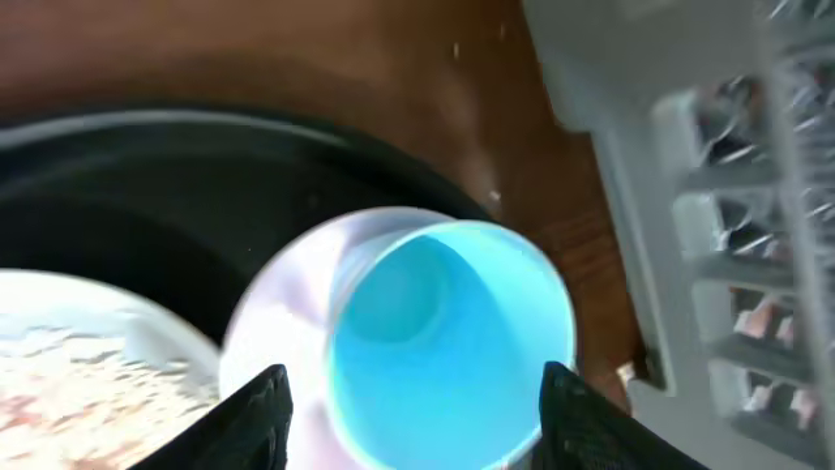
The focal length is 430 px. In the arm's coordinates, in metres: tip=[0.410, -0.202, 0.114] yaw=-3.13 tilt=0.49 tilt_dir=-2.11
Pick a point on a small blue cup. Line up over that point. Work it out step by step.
Small blue cup: pixel (444, 341)
Where the gripper would land: (352, 295)
Error right in the image ≈ 0.045 m
Error up in the image ≈ -0.024 m
Image right, in the arm's axes = (cos(yaw), sin(yaw)) = (cos(-3.13), sin(-3.13)) = (-1.000, -0.012)
Image up, in the arm's axes = (-sin(yaw), cos(yaw)) = (0.012, -1.000)
Move = error right × image right + error up × image up = 0.045 × (-1.000, -0.012) + (-0.024) × (0.012, -1.000) = (-0.045, 0.023) m
Target = tip + move = (0.410, -0.202) + (-0.045, 0.023) = (0.365, -0.179) m
Length of the move = √((-0.045)² + 0.023²) = 0.051 m
Lined up before the move (within 0.02 m)? 0.051 ≥ 0.02, so no
